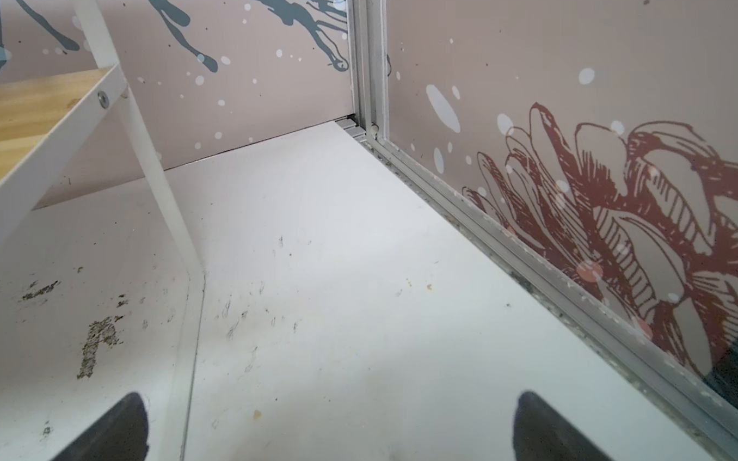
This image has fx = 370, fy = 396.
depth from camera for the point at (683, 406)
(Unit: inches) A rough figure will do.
11in or so.

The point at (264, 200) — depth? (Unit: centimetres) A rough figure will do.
Roughly 36cm.

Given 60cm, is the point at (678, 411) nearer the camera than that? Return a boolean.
true

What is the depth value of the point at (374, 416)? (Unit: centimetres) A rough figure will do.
Close to 21cm.

